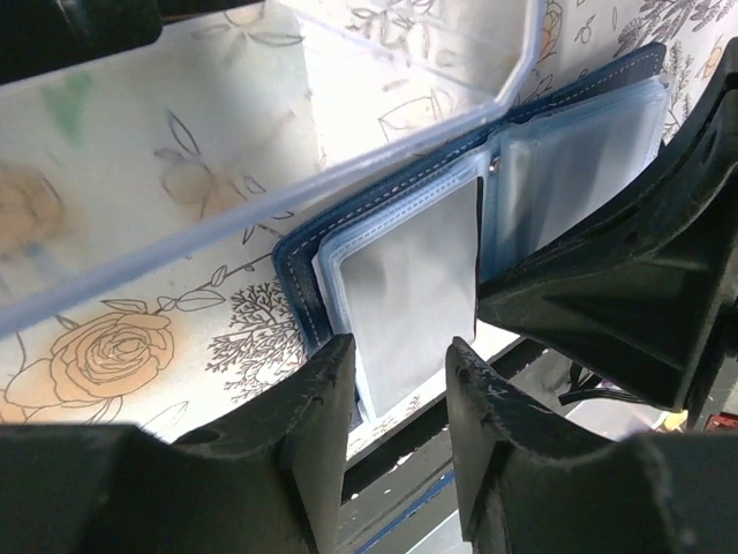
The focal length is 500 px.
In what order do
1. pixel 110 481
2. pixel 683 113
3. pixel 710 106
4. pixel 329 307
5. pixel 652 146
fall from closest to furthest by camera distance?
1. pixel 110 481
2. pixel 710 106
3. pixel 329 307
4. pixel 652 146
5. pixel 683 113

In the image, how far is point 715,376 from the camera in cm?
12.0

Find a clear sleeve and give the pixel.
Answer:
(403, 271)

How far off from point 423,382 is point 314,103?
0.402 feet

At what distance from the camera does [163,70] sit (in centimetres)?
9.3

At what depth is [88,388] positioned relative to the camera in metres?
0.121

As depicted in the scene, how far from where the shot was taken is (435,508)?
1.036 feet

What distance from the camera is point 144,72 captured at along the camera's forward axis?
92 millimetres

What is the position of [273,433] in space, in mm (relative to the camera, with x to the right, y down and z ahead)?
(-14, 24, 76)

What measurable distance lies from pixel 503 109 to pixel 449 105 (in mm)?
23

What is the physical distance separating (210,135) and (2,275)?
4.7cm

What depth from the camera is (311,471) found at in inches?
3.59

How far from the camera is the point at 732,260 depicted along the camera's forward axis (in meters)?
0.106

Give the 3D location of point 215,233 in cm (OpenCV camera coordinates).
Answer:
(-3.5, -1.0, 11.8)

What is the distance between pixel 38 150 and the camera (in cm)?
8.9

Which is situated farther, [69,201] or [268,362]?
[268,362]

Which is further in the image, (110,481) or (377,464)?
(377,464)

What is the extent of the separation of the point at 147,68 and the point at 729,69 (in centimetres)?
12.3
